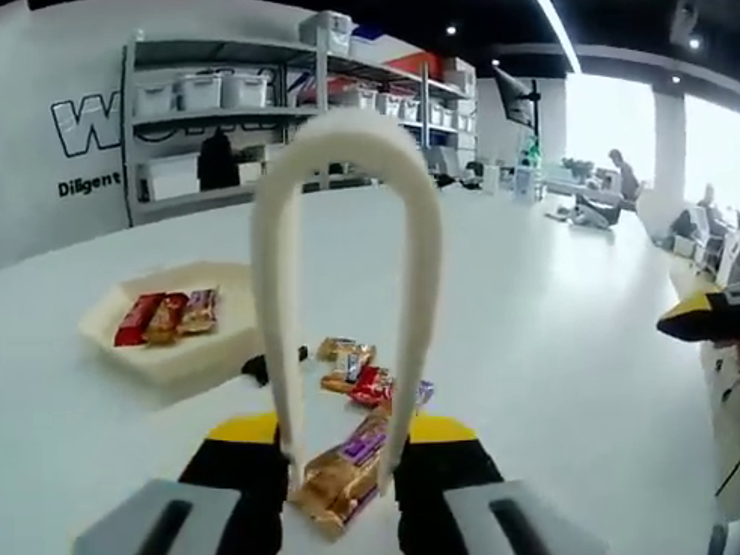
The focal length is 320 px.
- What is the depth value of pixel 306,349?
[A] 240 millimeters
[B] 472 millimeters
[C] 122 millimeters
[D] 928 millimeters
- [A] 240 millimeters
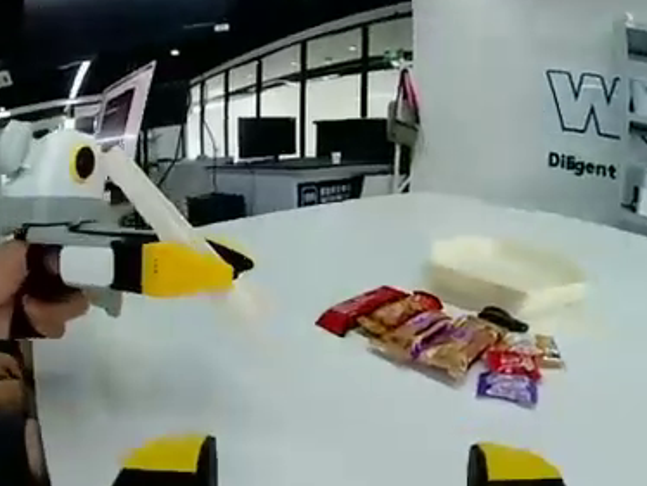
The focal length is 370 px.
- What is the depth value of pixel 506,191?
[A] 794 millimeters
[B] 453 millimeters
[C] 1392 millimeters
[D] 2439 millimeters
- [D] 2439 millimeters
